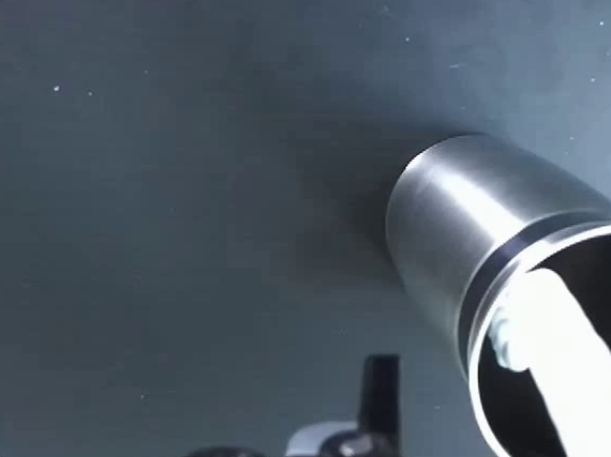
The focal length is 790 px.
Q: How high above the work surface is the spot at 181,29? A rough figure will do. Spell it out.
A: Zero centimetres
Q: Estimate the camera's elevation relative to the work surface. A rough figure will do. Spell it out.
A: Forty-three centimetres
